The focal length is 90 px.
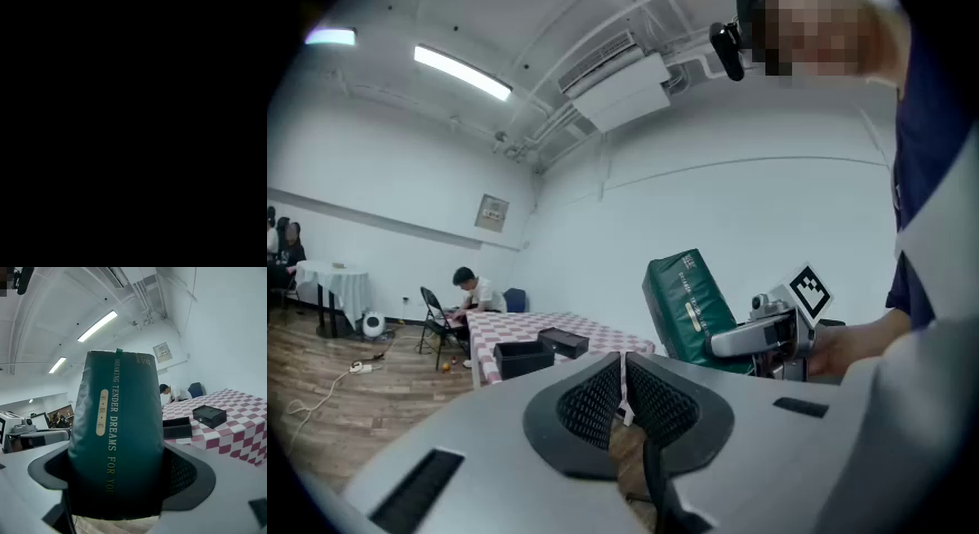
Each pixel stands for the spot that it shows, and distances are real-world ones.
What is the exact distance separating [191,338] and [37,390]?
570.0 centimetres

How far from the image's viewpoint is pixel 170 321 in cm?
239.6

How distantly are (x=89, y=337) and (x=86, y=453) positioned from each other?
354.6 centimetres

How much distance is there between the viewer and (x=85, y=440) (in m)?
0.068

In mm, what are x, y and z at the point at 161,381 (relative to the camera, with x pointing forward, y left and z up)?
(3054, -951, 625)

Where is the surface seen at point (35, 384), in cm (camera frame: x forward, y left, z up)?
(269.0, 426.6, 65.2)

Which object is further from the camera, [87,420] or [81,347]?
[81,347]

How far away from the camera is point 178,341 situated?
2.506m

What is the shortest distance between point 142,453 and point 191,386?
8.941 ft

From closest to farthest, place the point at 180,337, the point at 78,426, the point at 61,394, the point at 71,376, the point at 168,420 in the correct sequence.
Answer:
the point at 78,426
the point at 168,420
the point at 180,337
the point at 71,376
the point at 61,394

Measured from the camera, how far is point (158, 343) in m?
2.741

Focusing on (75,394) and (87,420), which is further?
(75,394)

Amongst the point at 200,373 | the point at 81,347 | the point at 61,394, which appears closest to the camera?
the point at 200,373

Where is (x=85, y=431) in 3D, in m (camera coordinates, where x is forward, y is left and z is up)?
(0.069, 0.039, -0.027)

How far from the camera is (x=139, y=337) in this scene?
285.7 cm

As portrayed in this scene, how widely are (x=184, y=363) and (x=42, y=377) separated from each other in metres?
5.800

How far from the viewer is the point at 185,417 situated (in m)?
0.651

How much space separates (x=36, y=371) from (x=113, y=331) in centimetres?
381.0

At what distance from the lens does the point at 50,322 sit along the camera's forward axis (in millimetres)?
1289

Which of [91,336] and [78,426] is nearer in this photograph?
[78,426]

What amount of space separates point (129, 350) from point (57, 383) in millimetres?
3970

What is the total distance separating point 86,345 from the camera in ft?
9.243

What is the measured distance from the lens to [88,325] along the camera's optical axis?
203.3 centimetres
